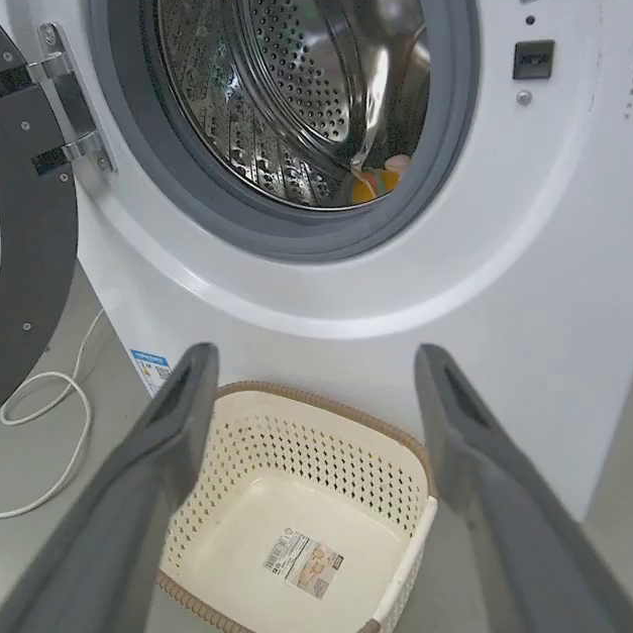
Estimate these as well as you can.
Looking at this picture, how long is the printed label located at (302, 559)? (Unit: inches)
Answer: 3.1 inches
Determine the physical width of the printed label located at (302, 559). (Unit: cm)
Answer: 5.4 centimeters
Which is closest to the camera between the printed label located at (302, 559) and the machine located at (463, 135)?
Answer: The machine
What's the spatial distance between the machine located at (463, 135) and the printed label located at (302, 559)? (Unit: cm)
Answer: 47.3 centimeters
